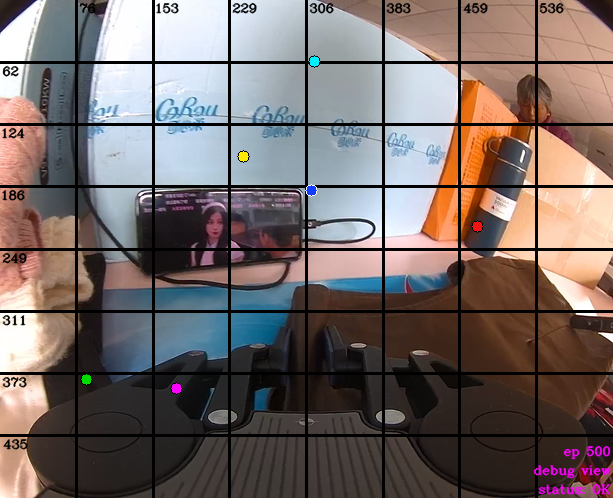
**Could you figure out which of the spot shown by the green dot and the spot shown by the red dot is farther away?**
The spot shown by the red dot

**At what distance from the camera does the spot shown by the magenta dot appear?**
About 0.068 m

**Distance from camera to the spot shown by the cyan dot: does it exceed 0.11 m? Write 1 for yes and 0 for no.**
1

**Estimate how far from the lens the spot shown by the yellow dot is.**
About 0.248 m

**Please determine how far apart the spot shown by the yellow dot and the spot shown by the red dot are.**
About 0.420 m

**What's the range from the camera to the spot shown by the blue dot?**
About 0.306 m

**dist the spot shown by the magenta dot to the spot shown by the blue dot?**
About 0.266 m

